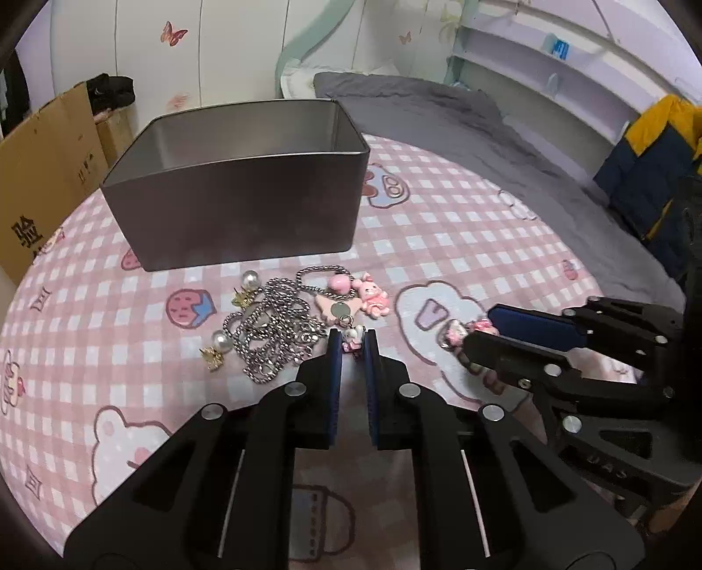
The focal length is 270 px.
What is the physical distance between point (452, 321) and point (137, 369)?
172mm

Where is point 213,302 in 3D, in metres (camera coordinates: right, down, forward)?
(-0.075, 0.017, 0.131)

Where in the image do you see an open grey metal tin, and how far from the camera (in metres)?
(237, 210), 0.122 metres

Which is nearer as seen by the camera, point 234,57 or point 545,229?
point 545,229

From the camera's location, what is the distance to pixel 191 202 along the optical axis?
111 millimetres

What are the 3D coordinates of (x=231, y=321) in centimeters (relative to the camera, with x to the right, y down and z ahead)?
(-6.1, 2.6, 12.6)

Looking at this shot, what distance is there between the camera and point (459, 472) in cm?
4.5

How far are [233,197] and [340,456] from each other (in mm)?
125

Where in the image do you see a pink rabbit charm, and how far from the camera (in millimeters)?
[373, 297], 147 millimeters

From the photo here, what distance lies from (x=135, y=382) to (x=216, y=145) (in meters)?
0.17

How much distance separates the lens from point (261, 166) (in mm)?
108

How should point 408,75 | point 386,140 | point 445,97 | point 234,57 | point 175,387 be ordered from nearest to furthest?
point 175,387 < point 386,140 < point 234,57 < point 445,97 < point 408,75

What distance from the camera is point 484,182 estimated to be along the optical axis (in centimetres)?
26.1

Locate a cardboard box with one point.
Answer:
(44, 175)

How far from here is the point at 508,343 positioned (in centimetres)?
10.3

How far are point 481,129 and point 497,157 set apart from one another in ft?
0.90

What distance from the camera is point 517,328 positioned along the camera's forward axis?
0.409ft

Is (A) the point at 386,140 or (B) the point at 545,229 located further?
(A) the point at 386,140

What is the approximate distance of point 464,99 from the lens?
3.708 ft

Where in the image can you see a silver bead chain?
[272,333]

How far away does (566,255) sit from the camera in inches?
8.11
